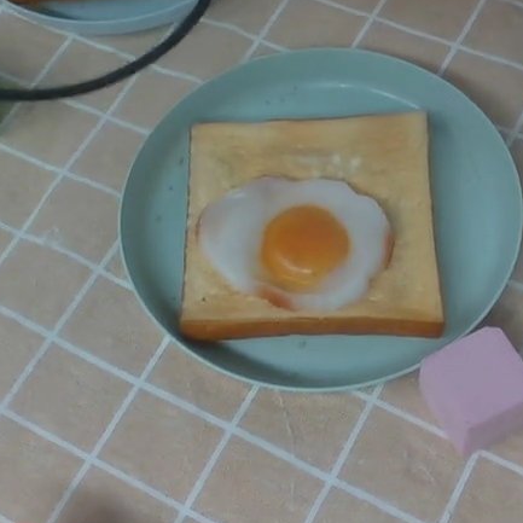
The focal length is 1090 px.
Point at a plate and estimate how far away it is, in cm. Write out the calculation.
Location: (312, 83)
Edges: (120, 219), (522, 219)
Span in the image = 522 - 120 = 402 px
Physical span ≈ 18.7 cm
Depth = focal length · physical span / span in the image = 1090 · 18.7 / 402 = 50.7 cm
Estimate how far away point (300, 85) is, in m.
0.564
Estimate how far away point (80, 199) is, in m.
0.550
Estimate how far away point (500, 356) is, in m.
0.445
